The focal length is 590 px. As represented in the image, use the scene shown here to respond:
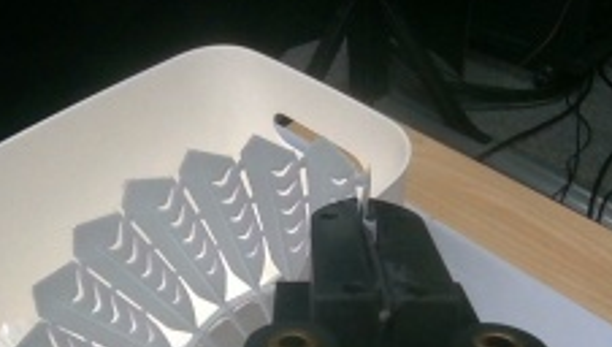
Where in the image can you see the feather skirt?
[163,288]

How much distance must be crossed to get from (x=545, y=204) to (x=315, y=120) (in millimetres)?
240

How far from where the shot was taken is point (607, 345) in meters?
0.364

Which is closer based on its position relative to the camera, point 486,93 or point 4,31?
point 4,31

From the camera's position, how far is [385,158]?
12.69 inches

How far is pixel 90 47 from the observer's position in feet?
4.327

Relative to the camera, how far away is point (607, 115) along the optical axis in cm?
157.1

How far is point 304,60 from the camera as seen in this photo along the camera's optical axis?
1.748m

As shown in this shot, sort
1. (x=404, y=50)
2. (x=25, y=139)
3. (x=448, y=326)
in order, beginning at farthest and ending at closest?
(x=404, y=50), (x=25, y=139), (x=448, y=326)

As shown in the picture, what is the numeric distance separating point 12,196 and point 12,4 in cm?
98.7

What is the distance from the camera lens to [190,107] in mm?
402

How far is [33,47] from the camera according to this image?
1.234 metres

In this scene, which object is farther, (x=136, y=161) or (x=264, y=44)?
(x=264, y=44)

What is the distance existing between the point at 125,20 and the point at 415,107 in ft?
2.631

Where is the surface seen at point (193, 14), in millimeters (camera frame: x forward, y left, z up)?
(1456, 273, 381)

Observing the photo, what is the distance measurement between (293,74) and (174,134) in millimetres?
100

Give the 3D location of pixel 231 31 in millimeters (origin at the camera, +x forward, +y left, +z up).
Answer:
(1549, 193, 364)

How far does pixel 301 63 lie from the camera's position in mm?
1747
